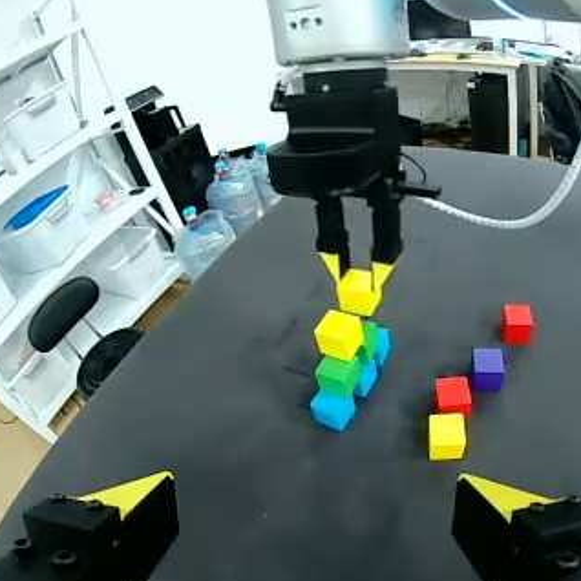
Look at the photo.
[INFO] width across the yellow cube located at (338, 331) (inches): 1.7
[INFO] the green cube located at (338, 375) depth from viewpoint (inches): 13.3
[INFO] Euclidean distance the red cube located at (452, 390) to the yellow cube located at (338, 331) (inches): 4.6
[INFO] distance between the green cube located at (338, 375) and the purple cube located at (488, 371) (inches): 5.6
